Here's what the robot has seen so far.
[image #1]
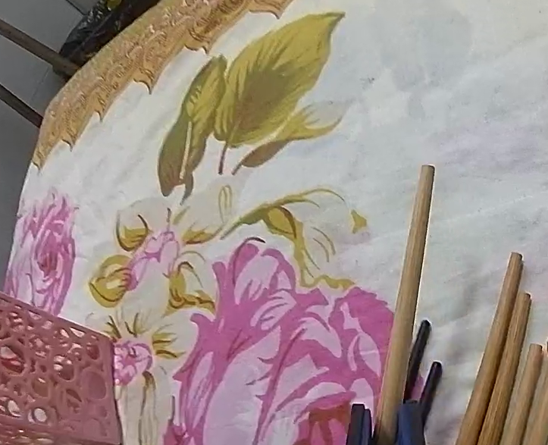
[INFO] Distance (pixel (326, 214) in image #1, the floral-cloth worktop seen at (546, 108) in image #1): 106 mm.
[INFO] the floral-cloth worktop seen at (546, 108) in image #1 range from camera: 167 mm.
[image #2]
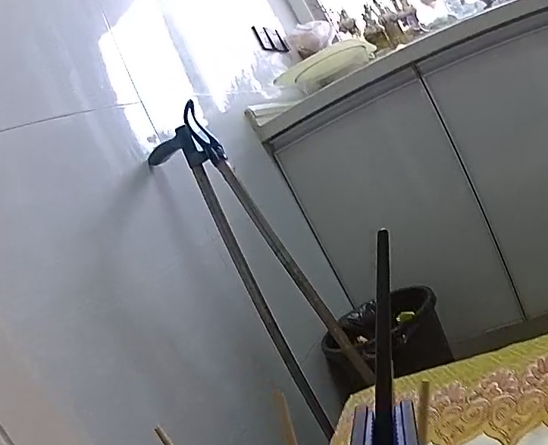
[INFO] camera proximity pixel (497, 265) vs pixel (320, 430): Pixel (320, 430).
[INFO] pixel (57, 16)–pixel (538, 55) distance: 940 mm.
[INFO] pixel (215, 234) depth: 870 mm.
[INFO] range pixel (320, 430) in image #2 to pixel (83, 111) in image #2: 722 mm.
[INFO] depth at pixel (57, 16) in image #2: 736 mm.
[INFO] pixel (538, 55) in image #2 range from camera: 826 mm.
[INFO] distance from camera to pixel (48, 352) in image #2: 517 mm.
